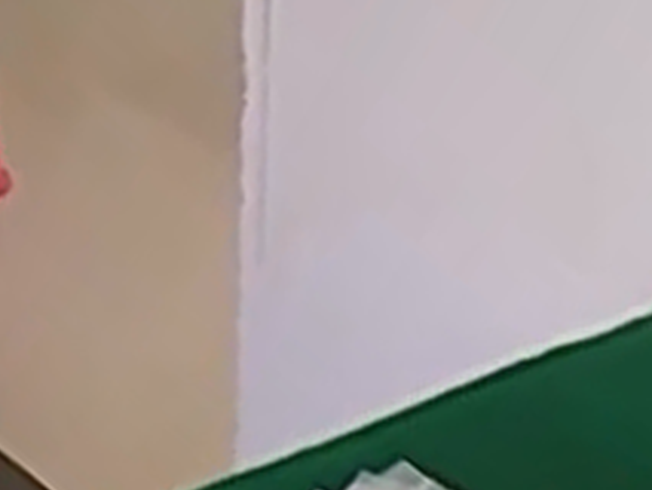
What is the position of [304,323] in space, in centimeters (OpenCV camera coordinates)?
(-1.2, 4.4, 114.7)

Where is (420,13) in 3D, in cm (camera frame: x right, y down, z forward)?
(5.0, -12.1, 108.0)

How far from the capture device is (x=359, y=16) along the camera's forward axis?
1103 millimetres

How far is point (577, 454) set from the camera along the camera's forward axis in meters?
0.79

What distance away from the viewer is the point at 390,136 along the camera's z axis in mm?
1108

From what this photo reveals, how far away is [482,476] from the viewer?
762 millimetres

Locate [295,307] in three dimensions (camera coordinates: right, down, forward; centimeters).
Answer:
(-1.7, 3.5, 115.2)

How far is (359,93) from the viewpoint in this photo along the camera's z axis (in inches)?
43.83

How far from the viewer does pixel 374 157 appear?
43.87 inches

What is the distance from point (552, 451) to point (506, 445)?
0.02 m

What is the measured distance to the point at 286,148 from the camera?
114.1 cm

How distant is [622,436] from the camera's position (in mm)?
813

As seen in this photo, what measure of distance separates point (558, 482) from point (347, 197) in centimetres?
39.0

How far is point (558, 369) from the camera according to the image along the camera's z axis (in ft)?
2.83
